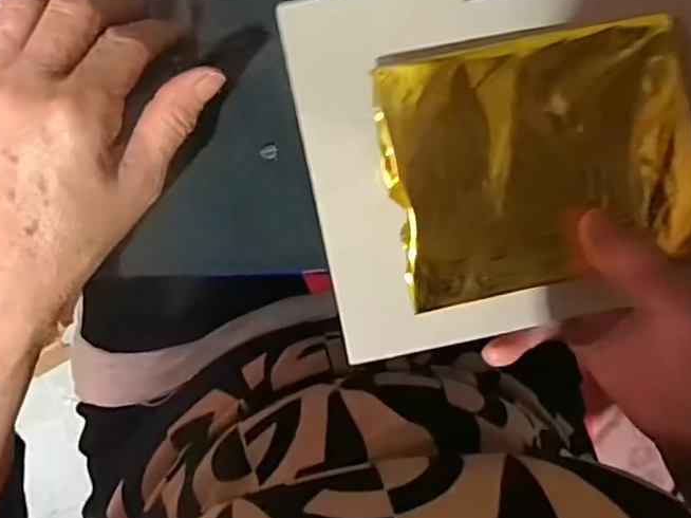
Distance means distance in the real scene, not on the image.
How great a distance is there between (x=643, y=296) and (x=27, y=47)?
27.8 centimetres

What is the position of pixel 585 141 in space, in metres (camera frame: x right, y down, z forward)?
(0.103, -0.052, 0.271)

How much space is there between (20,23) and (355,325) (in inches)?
7.58

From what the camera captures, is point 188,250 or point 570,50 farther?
point 188,250

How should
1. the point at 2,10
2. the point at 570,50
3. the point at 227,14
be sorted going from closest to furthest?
the point at 2,10
the point at 570,50
the point at 227,14

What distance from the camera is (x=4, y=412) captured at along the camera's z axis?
266 mm

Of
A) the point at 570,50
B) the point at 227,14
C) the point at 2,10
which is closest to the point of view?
the point at 2,10

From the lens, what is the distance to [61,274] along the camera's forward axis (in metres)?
0.25

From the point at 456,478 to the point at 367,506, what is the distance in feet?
0.13

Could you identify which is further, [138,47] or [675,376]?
[675,376]

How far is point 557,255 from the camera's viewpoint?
27.9cm

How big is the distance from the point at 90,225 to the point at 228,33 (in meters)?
0.12

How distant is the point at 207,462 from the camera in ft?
1.21

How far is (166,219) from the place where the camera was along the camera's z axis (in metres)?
0.32

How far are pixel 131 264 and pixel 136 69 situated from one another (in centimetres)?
11.2

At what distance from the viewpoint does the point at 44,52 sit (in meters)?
0.23

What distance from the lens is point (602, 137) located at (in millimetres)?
271

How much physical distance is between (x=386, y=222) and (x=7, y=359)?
0.17 m

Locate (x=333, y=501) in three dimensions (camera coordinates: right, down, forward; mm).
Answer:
(-6, 95, 266)

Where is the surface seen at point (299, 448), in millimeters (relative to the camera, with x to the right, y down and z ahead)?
(-25, 95, 335)

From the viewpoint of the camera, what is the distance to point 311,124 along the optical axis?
10.95 inches

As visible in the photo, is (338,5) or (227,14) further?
(227,14)

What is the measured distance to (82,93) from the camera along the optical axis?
0.750 ft
